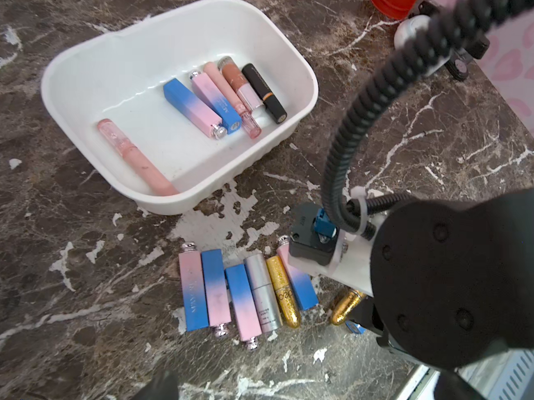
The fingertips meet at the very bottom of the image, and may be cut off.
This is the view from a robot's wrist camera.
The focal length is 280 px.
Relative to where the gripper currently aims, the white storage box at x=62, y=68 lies eight inches left and four inches up.
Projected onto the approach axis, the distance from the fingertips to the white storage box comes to eight inches.
